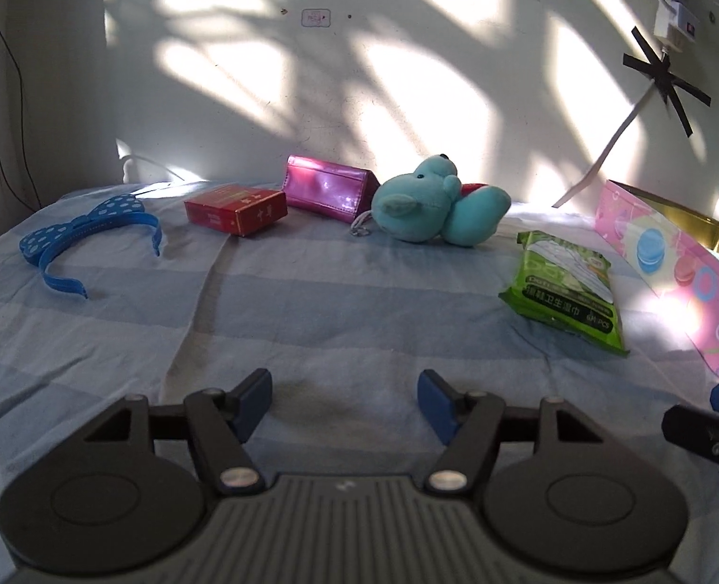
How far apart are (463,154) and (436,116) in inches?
2.37

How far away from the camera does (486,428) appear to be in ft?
0.262

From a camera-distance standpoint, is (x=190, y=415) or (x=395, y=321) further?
(x=395, y=321)

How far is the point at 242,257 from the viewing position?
0.842 ft

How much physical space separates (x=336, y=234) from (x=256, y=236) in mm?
67

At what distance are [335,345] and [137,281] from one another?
0.158 m

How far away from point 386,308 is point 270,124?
0.312 metres

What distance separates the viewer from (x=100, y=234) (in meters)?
0.286

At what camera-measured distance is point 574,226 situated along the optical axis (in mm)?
385

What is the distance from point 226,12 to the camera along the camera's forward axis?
0.304 meters

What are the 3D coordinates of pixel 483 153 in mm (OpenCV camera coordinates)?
(160, -176, 408)

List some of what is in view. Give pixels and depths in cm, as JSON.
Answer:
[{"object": "striped sheet", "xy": [334, 321], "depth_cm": 20.2}]

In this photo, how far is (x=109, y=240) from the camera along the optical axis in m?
0.275

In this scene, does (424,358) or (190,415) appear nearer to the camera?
(190,415)

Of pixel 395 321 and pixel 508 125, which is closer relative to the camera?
pixel 395 321

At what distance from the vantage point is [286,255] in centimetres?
26.3

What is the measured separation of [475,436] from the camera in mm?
76

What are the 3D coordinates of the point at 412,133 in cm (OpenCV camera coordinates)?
(6.6, -19.4, 40.0)
